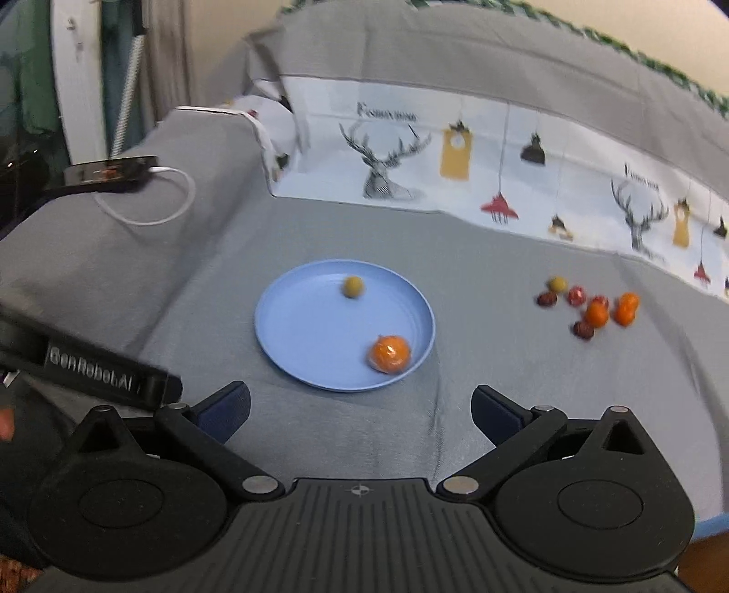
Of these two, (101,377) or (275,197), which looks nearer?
(101,377)

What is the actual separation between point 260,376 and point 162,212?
0.23 m

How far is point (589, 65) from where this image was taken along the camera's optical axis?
47.5 cm

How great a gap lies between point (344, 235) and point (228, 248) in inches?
7.31

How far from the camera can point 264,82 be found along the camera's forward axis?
0.64m

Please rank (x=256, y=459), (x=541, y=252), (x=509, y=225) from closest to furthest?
(x=256, y=459) < (x=541, y=252) < (x=509, y=225)

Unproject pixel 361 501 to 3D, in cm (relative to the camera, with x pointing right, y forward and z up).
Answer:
(0.0, 5.4, -3.5)

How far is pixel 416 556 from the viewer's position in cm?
4.1

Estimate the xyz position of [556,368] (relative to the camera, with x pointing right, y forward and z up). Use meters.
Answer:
(0.235, 0.361, -0.074)

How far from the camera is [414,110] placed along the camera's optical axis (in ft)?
2.05

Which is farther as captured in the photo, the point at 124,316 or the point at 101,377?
the point at 124,316

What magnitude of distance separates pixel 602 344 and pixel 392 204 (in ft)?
1.43

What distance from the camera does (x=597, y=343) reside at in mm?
393

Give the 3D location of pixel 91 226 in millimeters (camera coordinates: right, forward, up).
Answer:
(-291, 276, 87)

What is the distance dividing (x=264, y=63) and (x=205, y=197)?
460 mm

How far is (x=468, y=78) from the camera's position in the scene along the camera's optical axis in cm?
56.7

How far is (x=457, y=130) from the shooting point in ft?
2.05

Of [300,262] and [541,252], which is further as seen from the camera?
[541,252]

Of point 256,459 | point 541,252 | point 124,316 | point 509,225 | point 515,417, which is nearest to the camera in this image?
point 515,417

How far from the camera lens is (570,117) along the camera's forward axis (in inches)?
21.43

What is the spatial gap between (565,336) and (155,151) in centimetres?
62.0

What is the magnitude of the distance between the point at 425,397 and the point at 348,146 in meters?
0.55

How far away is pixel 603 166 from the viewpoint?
56.5 cm
